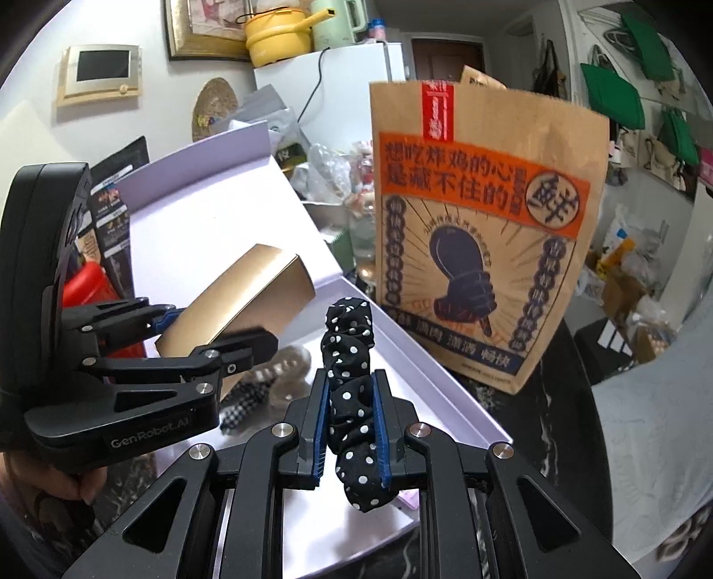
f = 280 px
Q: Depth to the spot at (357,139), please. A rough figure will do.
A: 80 cm
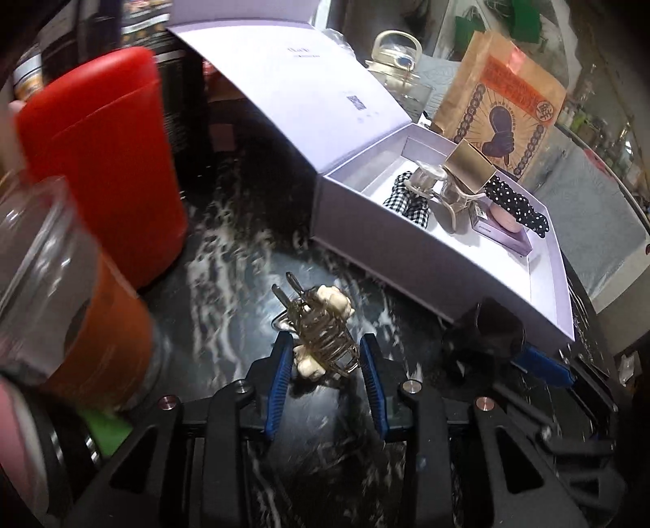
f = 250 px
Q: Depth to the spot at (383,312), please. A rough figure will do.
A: 17 cm
